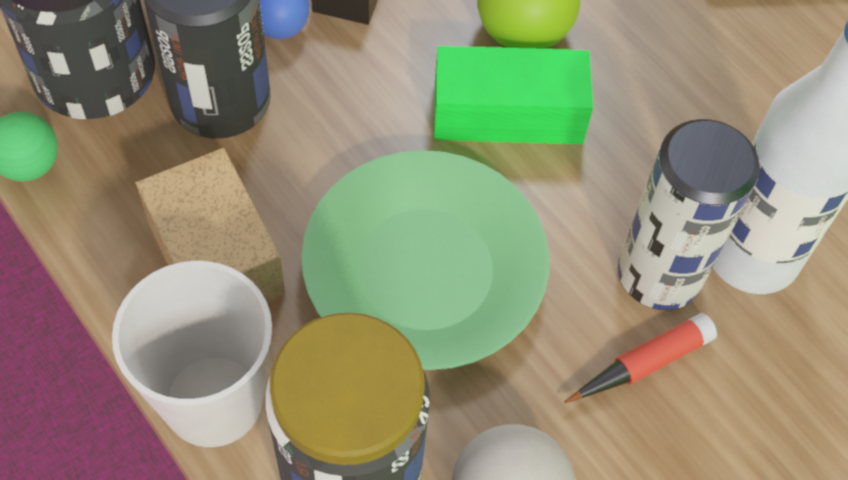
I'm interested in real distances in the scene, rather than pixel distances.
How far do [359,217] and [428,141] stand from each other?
3.03 inches

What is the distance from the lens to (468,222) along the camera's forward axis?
0.774 meters

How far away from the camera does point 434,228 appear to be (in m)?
0.771

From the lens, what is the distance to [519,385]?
0.727 metres

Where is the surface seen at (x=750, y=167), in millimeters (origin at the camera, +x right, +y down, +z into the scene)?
(170, -38, 646)

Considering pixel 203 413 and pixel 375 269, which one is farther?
pixel 375 269

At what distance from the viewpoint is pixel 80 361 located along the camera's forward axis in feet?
5.611

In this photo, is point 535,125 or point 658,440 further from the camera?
point 535,125

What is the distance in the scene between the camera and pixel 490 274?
0.757m

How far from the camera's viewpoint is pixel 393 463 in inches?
22.54

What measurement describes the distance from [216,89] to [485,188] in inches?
6.89

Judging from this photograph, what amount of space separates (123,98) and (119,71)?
27 millimetres

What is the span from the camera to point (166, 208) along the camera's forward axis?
71.8 cm

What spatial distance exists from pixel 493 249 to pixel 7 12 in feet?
1.046

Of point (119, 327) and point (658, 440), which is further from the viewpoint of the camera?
point (658, 440)

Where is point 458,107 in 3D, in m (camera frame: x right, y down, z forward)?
(0.022, -0.083, 0.775)

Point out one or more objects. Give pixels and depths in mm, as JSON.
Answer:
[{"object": "jar", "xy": [348, 402], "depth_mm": 563}, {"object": "block", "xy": [512, 95], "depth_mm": 776}]

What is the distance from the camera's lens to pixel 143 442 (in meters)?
1.658
